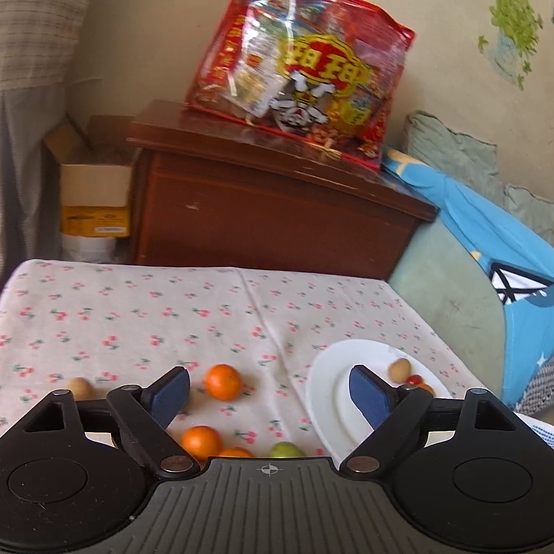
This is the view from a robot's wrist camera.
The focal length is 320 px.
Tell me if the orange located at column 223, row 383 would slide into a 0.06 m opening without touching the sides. Yes.
